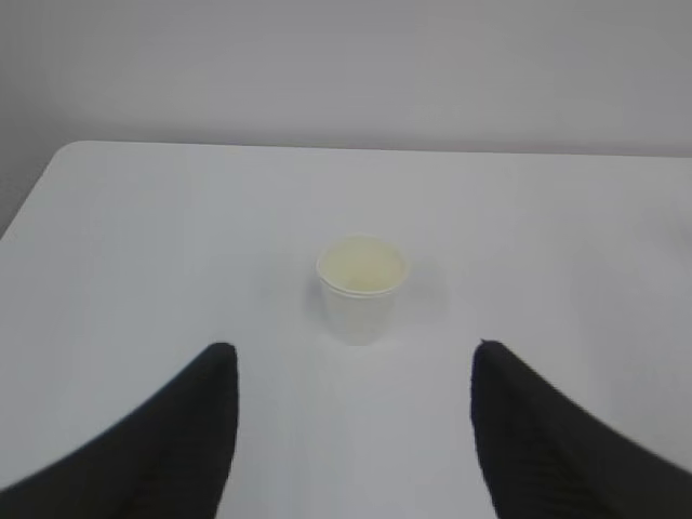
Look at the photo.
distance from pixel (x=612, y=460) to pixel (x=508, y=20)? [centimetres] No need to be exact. About 62 centimetres, straight-line.
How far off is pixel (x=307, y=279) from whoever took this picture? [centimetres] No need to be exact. I'd say 55 centimetres.
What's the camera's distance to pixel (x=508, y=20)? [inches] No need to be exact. About 24 inches.
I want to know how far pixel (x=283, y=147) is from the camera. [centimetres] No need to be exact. It's roughly 75 centimetres from the lens.
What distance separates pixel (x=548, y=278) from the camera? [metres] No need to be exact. Looks like 0.56 metres.
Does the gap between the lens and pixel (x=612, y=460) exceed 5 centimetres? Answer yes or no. Yes
